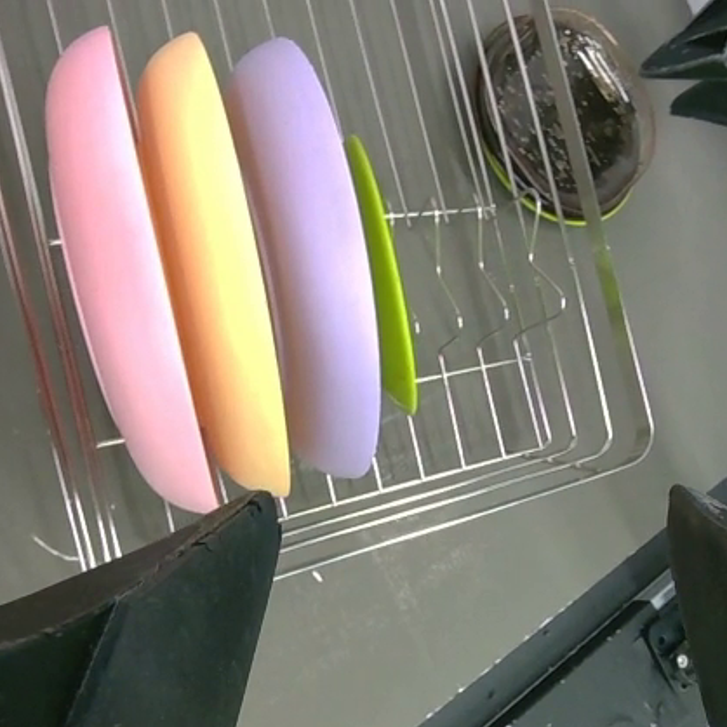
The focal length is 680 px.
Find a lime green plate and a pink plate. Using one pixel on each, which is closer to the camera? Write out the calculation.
Lime green plate: at (395, 341), depth ≈ 31.8 cm
Pink plate: at (110, 246), depth ≈ 20.1 cm
Comparison: 20.1 < 31.8
Closer: pink plate
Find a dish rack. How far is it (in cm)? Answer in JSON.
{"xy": [534, 399], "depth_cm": 50.5}
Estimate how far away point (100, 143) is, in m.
0.203
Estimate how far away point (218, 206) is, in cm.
21.4
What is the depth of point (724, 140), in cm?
64.2
